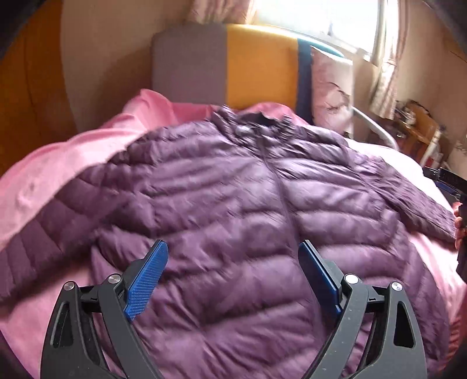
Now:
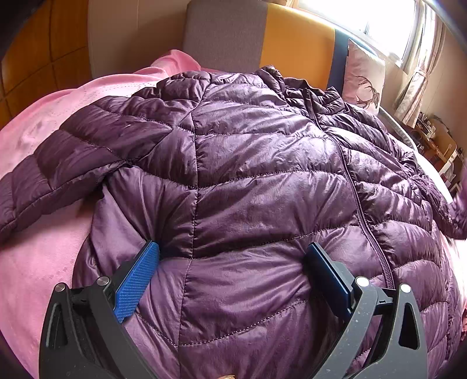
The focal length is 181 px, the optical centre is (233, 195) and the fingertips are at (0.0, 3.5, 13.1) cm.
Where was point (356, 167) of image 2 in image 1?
[295, 200]
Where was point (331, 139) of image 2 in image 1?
[273, 177]
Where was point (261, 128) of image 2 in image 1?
[205, 182]
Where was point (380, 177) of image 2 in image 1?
[324, 203]
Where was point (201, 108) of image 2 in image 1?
[157, 172]
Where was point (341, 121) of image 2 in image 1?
[292, 150]
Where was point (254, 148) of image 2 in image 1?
[196, 204]
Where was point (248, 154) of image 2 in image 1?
[191, 212]
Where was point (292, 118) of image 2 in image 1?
[235, 164]
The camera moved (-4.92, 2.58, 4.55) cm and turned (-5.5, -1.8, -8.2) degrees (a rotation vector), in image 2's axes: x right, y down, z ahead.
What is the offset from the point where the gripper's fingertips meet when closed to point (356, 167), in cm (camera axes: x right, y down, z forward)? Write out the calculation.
Match in image 1: (295, 200)
Lens distortion: too large to triangulate
Estimated depth ~ 15.3 cm
Right of the camera ~ 12.7 cm
Down from the camera ~ -2.9 cm
From the fingertips = (right, down, depth) - fingertips = (12.7, -2.9, 15.3) - (0.0, 3.5, 13.1) = (12.7, -6.4, 2.2) cm
If I closed now, would that point be between the fingertips? no
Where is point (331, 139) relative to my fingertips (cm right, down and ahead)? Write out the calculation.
Match in image 1: (273, 177)
Lens distortion: too large to triangulate
Estimated depth ~ 17.7 cm
Right of the camera ~ 11.2 cm
Down from the camera ~ -6.4 cm
From the fingertips = (right, down, depth) - fingertips = (11.2, -6.4, 17.7) - (0.0, 3.5, 13.1) = (11.2, -9.9, 4.6) cm
If I closed now, would that point be between the fingertips? no
